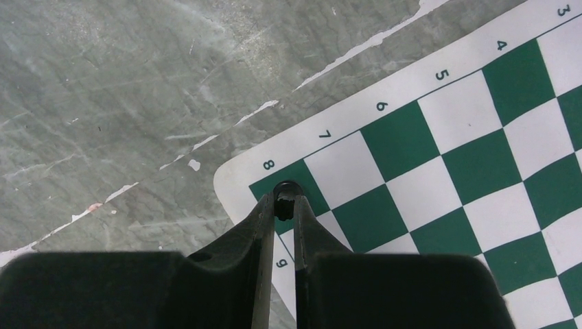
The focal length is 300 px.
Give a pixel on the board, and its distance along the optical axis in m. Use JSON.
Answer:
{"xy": [412, 137], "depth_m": 0.176}

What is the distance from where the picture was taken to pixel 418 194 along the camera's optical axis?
0.184 meters

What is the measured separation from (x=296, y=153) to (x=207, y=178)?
0.185ft

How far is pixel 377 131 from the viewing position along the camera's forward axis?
17.6cm

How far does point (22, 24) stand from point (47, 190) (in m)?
0.095

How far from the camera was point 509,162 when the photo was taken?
0.180 meters

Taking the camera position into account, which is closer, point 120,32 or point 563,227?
point 120,32

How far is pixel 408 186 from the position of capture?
0.601 ft

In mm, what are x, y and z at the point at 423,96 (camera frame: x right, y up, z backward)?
(74, 39, -171)

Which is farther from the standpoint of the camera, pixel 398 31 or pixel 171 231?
pixel 171 231

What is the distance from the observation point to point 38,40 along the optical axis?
163 mm

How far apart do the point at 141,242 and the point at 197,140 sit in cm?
7.8

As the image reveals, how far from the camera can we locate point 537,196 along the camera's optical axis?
185 millimetres

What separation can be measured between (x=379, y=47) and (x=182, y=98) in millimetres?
116

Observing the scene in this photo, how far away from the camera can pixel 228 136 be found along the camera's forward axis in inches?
6.93

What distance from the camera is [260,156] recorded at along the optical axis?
17.8cm

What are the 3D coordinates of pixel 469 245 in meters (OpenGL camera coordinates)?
(0.113, -0.053, -0.192)
